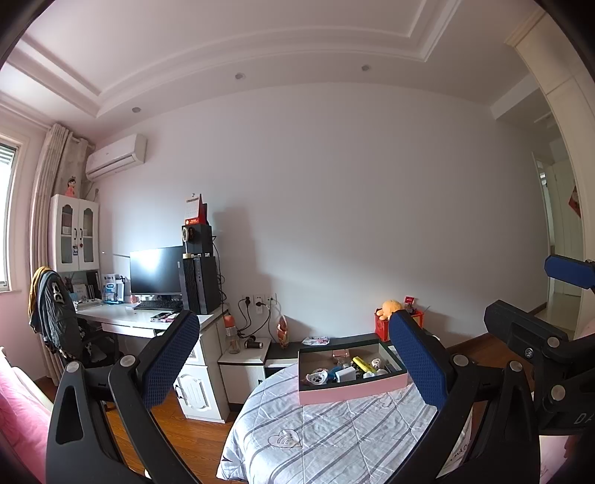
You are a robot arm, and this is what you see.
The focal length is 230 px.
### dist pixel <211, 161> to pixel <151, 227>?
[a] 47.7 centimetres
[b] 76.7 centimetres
b

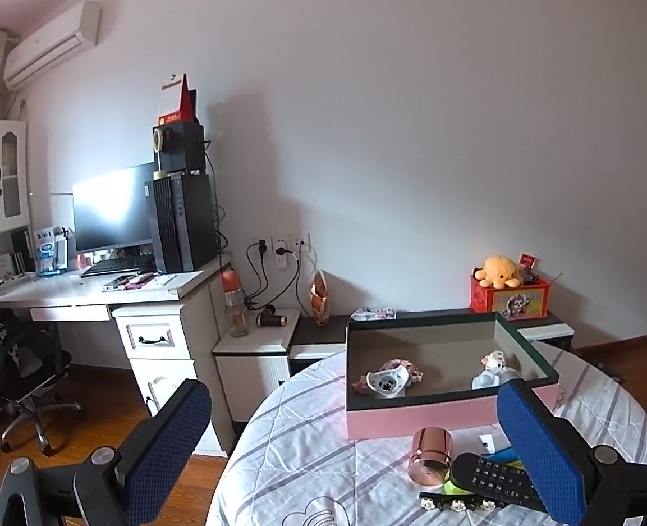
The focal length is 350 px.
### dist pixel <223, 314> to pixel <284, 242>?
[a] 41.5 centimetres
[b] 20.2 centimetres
a

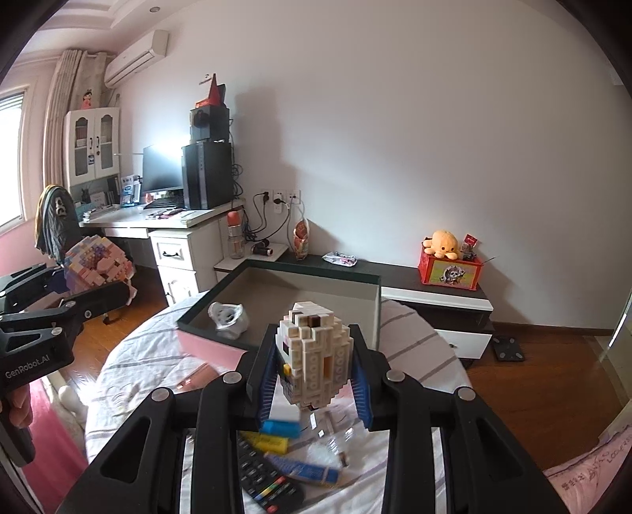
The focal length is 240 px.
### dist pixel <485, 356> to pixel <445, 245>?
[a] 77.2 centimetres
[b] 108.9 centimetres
a

